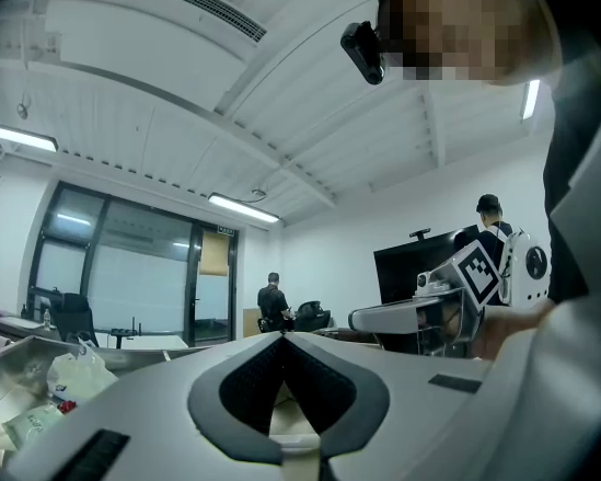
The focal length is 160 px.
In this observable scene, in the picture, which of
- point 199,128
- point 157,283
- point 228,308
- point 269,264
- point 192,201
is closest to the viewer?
point 199,128

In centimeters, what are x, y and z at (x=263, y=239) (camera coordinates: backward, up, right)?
(-387.0, 3.1, -88.7)

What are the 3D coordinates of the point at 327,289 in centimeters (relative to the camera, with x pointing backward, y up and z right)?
(-293.6, -90.0, 50.9)

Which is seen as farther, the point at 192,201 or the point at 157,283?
the point at 192,201

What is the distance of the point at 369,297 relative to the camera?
8.086 ft

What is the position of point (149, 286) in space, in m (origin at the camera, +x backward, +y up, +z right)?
(-2.071, -0.750, -2.528)

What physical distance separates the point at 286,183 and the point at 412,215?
2.111 m

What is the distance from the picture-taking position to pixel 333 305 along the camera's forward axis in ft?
9.161

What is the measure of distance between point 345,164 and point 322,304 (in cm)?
241.2

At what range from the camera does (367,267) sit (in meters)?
2.605

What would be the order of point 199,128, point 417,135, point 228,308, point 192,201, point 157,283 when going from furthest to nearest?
point 228,308
point 192,201
point 157,283
point 417,135
point 199,128

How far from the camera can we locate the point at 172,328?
2.175 meters

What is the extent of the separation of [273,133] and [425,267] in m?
2.536

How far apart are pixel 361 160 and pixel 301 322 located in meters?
2.389

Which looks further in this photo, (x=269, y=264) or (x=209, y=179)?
(x=269, y=264)

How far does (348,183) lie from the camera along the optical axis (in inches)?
113.42

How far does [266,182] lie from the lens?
2.709 metres

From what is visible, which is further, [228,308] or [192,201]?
[228,308]

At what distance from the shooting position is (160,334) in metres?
1.981

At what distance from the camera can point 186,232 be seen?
280.6cm

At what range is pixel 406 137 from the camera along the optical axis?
1840 mm

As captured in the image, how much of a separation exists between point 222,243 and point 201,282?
0.922 metres

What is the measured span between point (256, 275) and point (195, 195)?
207.1 centimetres
